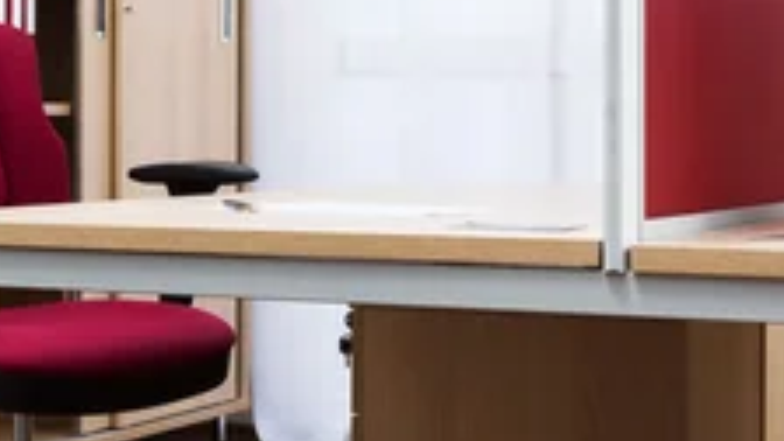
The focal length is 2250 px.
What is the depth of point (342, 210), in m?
2.44
